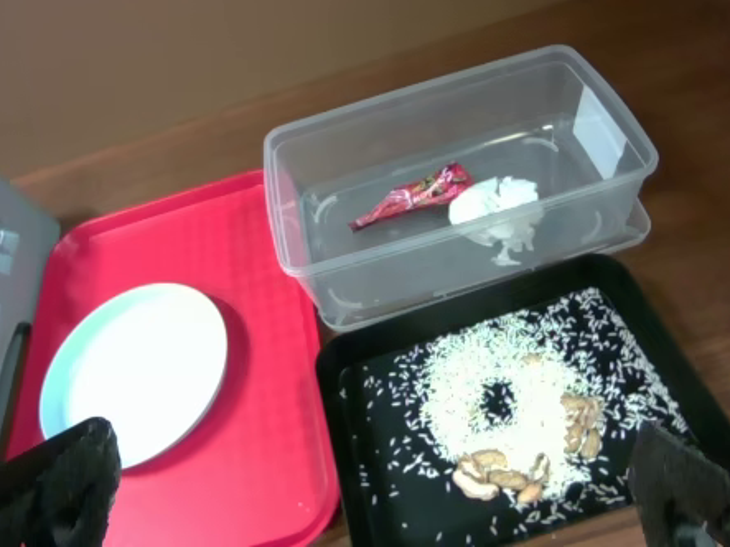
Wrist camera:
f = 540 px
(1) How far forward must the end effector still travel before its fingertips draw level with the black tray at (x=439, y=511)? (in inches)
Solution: 8.1 inches forward.
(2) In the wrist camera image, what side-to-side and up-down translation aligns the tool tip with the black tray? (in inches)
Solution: You'd go 1.8 inches right and 10.5 inches down.
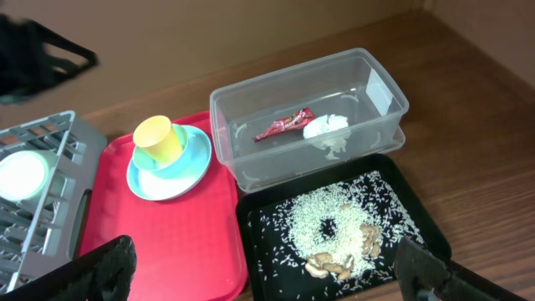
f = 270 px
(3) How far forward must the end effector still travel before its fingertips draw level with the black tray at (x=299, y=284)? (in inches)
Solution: 8.0 inches forward.
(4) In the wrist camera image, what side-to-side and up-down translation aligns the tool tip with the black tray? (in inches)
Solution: You'd go 1.9 inches right and 10.6 inches down.
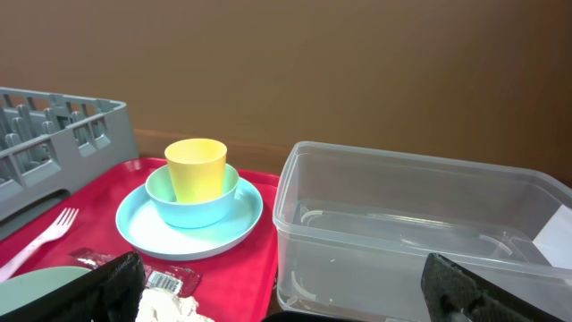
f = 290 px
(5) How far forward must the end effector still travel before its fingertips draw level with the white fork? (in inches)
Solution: 8.0 inches forward.
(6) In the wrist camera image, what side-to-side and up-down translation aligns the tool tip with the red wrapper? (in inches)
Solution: You'd go 4.3 inches left and 6.3 inches down.
